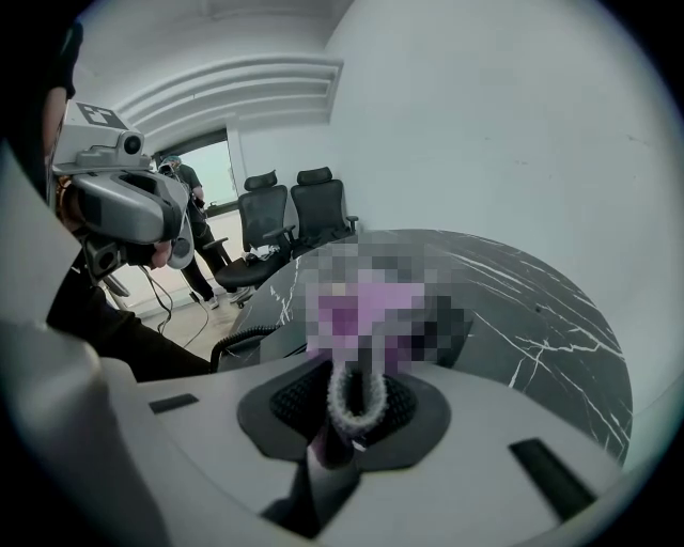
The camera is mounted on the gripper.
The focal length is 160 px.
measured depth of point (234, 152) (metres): 1.18
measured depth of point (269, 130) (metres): 1.21
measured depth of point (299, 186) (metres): 1.46
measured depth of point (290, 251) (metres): 1.28
